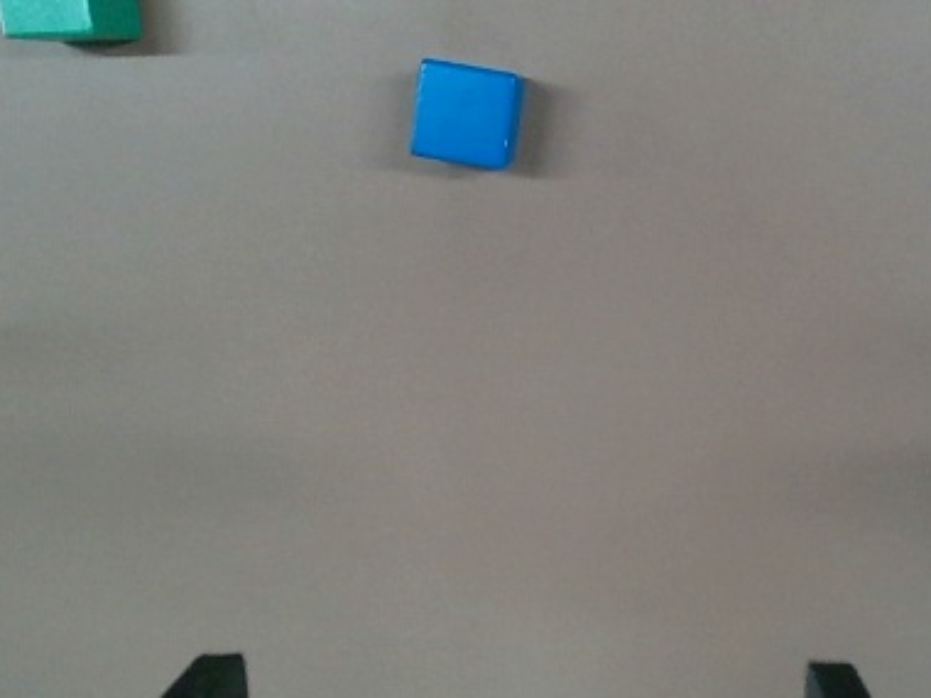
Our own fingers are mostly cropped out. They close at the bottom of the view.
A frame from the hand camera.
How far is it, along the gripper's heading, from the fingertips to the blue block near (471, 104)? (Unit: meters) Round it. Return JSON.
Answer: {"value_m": 0.33}
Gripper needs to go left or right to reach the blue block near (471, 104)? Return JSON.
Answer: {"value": "left"}
